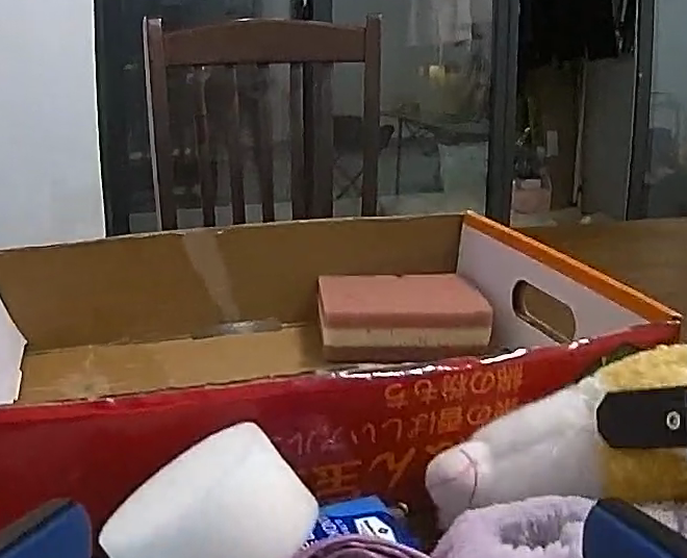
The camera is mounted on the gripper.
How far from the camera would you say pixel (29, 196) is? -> 1820 millimeters
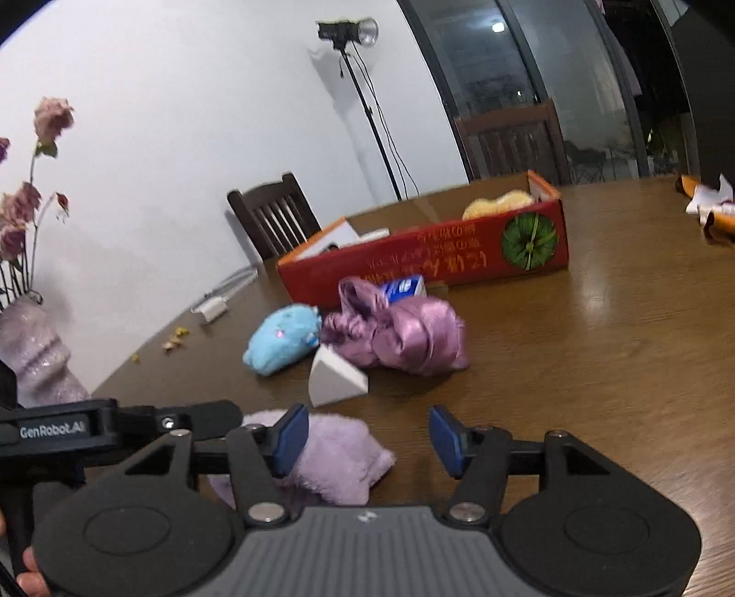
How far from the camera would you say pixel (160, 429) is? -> 119 millimeters
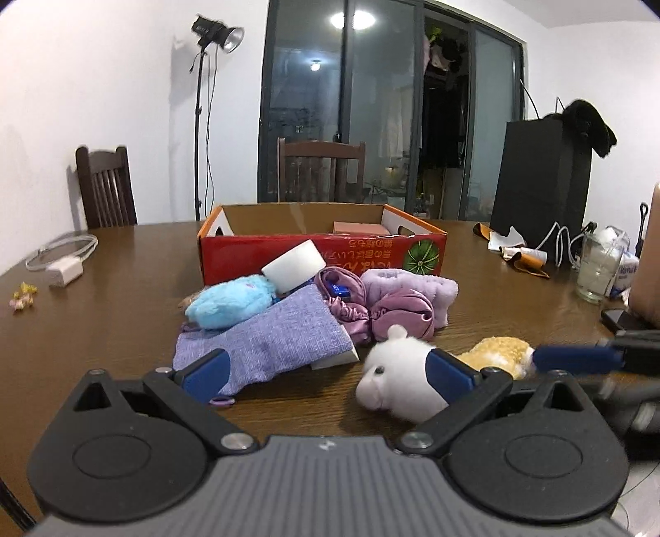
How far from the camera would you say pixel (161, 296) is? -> 341 millimeters
